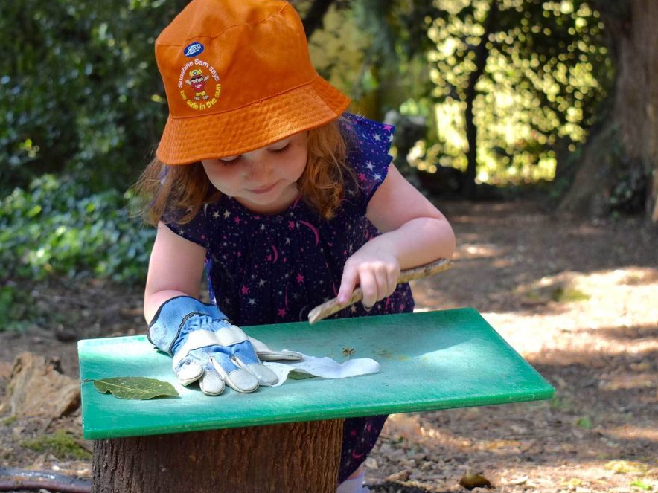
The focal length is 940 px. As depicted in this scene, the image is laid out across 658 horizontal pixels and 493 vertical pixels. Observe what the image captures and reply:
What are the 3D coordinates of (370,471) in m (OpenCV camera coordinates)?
(0.11, 0.62, 2.62)

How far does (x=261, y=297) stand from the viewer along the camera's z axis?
85.6 inches

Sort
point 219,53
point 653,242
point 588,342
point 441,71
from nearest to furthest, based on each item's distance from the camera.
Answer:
point 219,53
point 588,342
point 653,242
point 441,71

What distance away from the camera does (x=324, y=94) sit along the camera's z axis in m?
1.79

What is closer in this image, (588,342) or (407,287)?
(407,287)

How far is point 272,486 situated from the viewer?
1.70 metres

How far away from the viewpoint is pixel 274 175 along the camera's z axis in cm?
178

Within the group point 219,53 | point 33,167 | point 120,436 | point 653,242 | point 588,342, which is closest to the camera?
point 120,436

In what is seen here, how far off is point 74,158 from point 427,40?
2.99 metres

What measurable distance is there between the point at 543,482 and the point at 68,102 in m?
4.01

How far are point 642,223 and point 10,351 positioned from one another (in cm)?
375

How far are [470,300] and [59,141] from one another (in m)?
2.96

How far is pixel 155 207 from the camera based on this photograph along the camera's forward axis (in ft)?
6.64

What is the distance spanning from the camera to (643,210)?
5.84m

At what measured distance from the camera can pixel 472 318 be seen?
78.0 inches

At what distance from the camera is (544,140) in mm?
8021

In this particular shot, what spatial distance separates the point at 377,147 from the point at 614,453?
1242 millimetres

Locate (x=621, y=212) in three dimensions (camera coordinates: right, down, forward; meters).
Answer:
(1.81, -0.21, 5.92)

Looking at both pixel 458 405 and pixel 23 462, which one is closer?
pixel 458 405

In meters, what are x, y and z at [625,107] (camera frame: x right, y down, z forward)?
(1.86, -0.87, 5.97)

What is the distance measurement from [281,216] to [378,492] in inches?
31.4

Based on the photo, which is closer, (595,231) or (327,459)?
(327,459)

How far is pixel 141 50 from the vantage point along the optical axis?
4.87 metres
